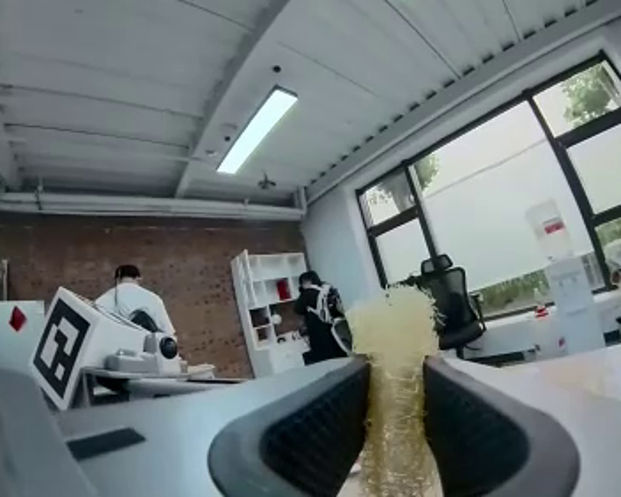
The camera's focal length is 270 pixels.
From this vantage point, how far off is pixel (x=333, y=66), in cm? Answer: 207.6 centimetres, roughly.
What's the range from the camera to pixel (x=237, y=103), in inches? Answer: Looks like 93.2 inches.
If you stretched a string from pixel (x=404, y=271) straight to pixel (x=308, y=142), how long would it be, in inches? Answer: Roughly 81.9 inches in a straight line.
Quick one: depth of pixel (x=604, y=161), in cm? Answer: Close to 141.2 centimetres.
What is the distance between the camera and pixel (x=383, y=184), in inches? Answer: 142.0 inches.
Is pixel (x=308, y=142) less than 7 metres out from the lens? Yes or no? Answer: Yes.
